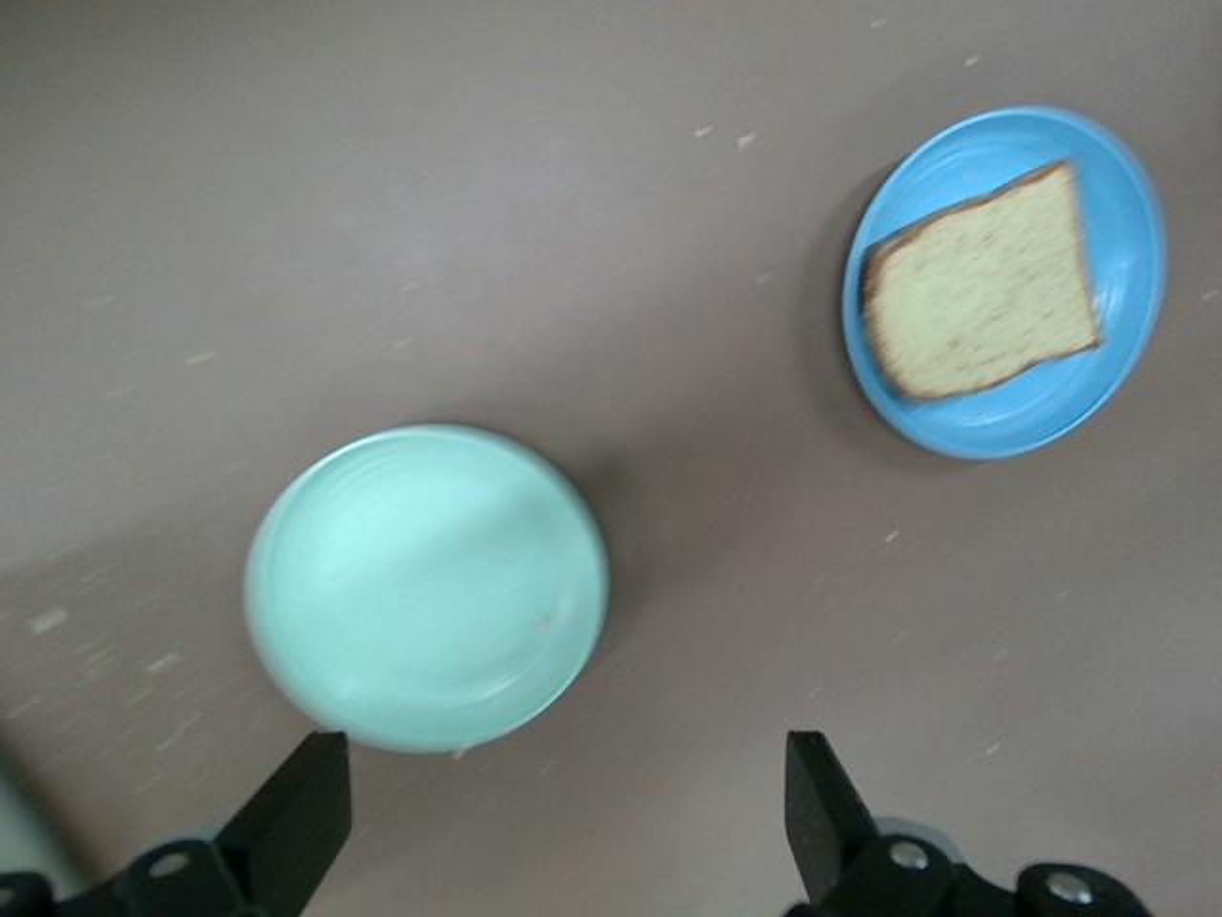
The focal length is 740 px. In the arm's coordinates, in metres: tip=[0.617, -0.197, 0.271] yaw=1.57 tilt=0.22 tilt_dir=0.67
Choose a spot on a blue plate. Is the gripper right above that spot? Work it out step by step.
Blue plate: pixel (990, 148)
Going straight down, the gripper lands at: (533, 457)
Gap right in the image: about 0.270 m
Gap up in the image: about 0.168 m
Image right, in the arm's axes = (cos(yaw), sin(yaw)) = (cos(1.57), sin(1.57)) = (0.001, 1.000)
Image up, in the arm's axes = (-sin(yaw), cos(yaw)) = (-1.000, 0.001)
Move = gap right * image right + gap up * image up = 0.270 * (0.001, 1.000) + 0.168 * (-1.000, 0.001) = (-0.168, 0.270) m
Target = tip + move = (0.617, -0.197) + (-0.168, 0.270) = (0.449, 0.073) m
Distance to move = sqrt((-0.168)^2 + 0.270^2) = 0.318 m
Lined up (within 0.02 m)? 0.318 >= 0.02, so no
